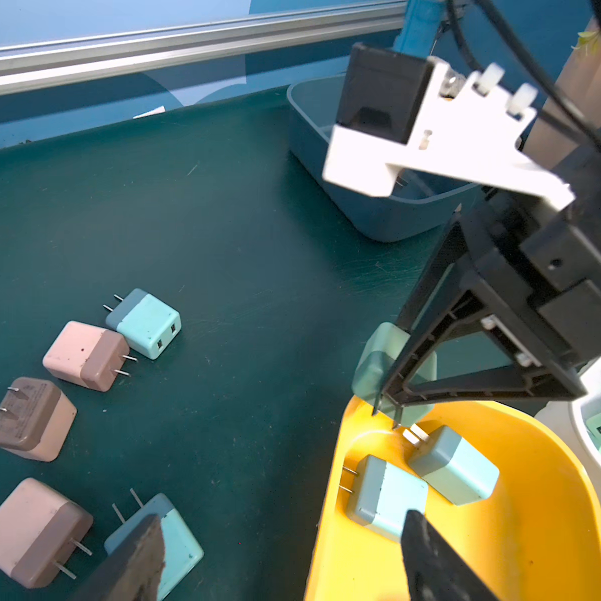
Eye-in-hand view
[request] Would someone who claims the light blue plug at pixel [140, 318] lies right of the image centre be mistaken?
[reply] yes
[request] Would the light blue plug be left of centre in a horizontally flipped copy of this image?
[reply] no
